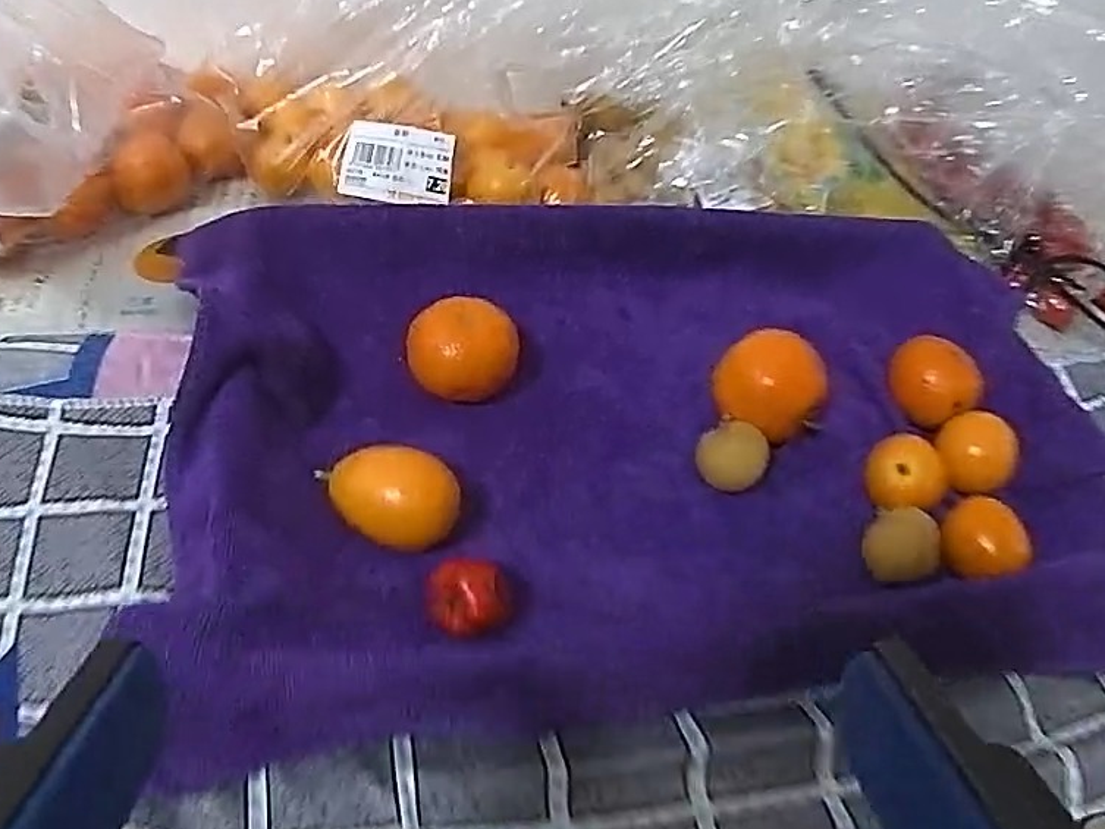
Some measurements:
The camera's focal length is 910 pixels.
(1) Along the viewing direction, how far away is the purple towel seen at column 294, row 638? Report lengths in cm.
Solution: Close to 23.4cm.
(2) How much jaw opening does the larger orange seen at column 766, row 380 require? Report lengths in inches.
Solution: Somewhere near 1.6in.
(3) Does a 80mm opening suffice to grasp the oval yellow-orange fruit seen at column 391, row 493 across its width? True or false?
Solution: True
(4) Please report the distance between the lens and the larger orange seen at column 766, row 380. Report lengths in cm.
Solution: Estimated at 31.8cm.
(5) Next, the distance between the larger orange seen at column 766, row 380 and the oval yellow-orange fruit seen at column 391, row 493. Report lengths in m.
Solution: Estimated: 0.141m.
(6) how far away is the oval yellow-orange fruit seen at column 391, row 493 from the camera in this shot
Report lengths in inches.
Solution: The depth is 10.9in.
